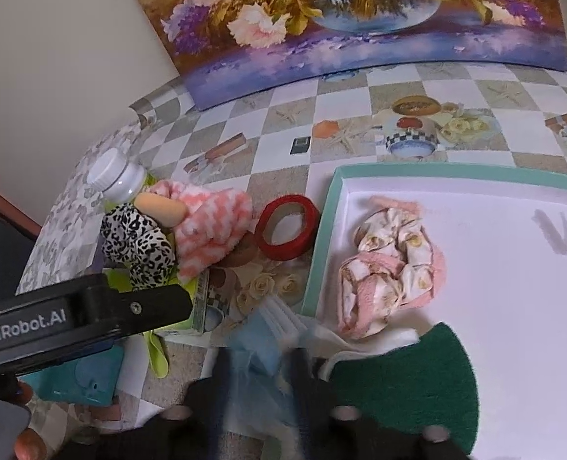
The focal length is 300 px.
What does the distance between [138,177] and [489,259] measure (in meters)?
0.33

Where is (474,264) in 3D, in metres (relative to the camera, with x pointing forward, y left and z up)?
(0.177, -0.133, -0.018)

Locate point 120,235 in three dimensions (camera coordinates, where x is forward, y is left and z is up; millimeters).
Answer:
(244, 147, -1)

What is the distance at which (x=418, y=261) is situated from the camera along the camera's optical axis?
17.2 centimetres

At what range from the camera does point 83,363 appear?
206mm

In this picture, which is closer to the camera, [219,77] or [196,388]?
[196,388]

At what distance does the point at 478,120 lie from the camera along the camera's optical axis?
0.24m

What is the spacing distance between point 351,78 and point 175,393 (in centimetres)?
40.6

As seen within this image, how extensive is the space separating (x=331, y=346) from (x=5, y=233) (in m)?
1.65

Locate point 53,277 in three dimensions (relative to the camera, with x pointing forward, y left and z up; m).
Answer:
(0.412, 0.403, -0.068)

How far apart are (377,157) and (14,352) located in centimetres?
28.5

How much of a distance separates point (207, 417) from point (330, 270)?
0.15 m

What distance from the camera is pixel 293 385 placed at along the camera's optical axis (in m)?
0.09

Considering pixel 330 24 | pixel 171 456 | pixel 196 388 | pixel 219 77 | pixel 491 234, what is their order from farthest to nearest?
pixel 219 77
pixel 330 24
pixel 491 234
pixel 196 388
pixel 171 456

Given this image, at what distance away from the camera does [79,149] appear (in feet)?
2.40

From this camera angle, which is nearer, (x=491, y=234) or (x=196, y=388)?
(x=196, y=388)

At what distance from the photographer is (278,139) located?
334mm

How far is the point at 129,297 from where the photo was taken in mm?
107

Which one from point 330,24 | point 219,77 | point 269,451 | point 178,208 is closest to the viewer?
point 269,451

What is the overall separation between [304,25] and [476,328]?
38.8cm

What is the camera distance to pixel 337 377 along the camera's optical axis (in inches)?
5.75

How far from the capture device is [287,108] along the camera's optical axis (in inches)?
14.36
